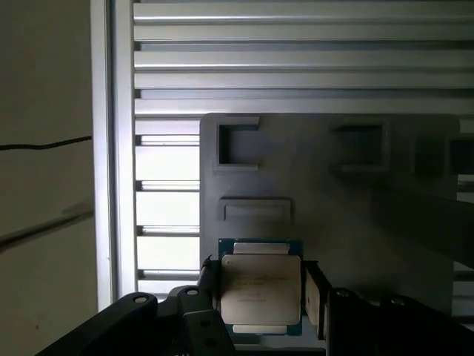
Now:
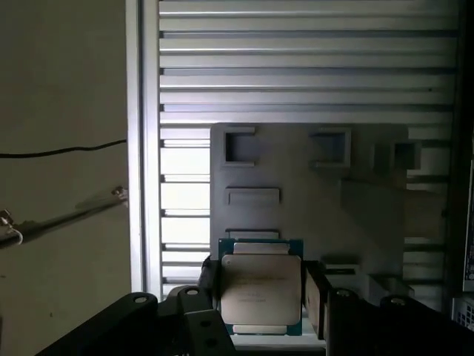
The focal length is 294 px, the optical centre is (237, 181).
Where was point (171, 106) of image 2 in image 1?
[149, 92]
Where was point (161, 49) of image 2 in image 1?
[135, 17]
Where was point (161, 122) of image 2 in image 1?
[137, 112]
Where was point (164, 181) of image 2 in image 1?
[140, 189]
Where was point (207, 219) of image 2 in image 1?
[196, 239]
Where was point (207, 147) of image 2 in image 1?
[196, 146]
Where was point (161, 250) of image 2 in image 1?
[137, 277]
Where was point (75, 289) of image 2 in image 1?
[64, 300]
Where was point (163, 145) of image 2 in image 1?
[139, 143]
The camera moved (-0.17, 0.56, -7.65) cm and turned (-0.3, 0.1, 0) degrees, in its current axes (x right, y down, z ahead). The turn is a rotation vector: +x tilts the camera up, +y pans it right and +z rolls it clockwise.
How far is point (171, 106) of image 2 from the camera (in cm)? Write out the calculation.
Same point in image 1: (149, 92)
Lens distortion: small
Without the rotation = (149, 92) rotated by (0.3, -0.1, 0) degrees = (148, 90)
Shift in x = 148 - 171 = -23 px
Pixels from centre = 148 - 237 = -89 px
Depth = (focal length * move right - pixels from centre * move ahead) / shift = (294 * (-0.17) - (-89) * (-7.65)) / (-23) = (-49.98 - 680.85) / (-23) = -730.83 / (-23) = 31.8 cm
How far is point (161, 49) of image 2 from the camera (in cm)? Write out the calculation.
Same point in image 1: (135, 17)
Lens distortion: small
Without the rotation = (135, 17) rotated by (0.3, -0.1, 0) degrees = (134, 15)
Shift in y = 15 - 49 = -34 px
Pixels from centre = 15 - 181 = -166 px
Depth = (focal length * move down - pixels from centre * move ahead) / shift = (294 * 0.56 - (-166) * (-7.65)) / (-34) = (164.64 - 1269.9) / (-34) = -1105.26 / (-34) = 32.5 cm
